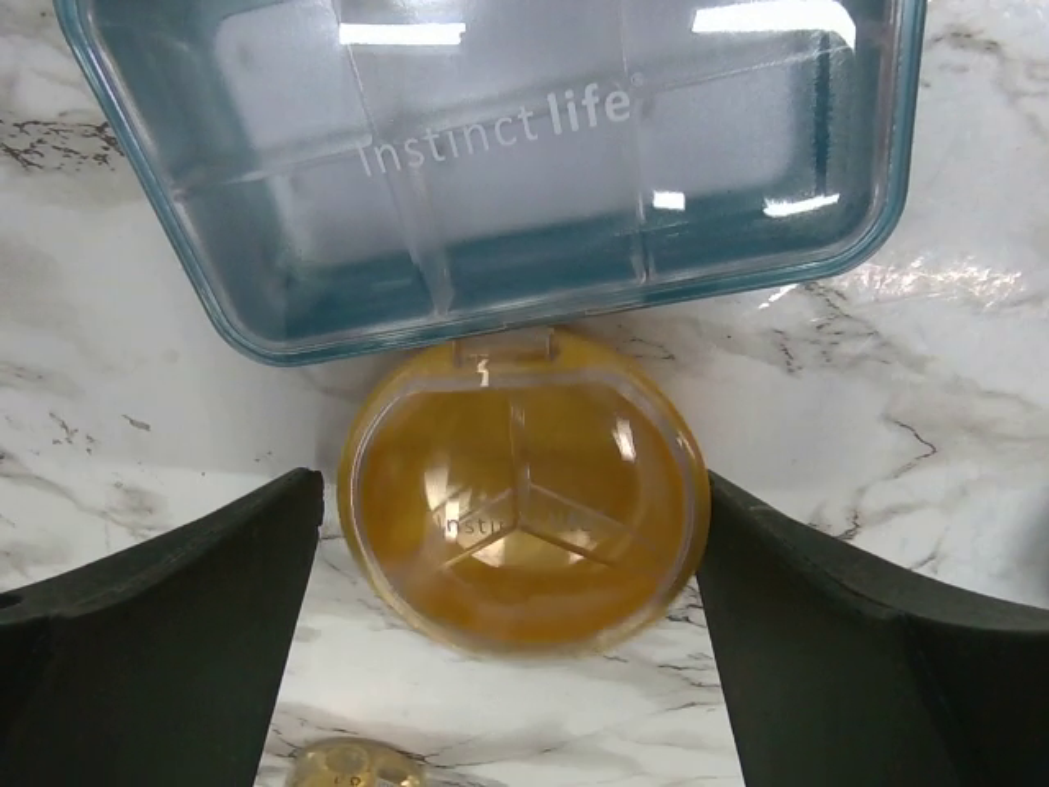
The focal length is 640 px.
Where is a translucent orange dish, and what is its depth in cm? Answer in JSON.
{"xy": [526, 491], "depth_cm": 12.7}
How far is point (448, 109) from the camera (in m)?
0.103
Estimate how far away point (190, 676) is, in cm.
9.3
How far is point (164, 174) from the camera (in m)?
0.099
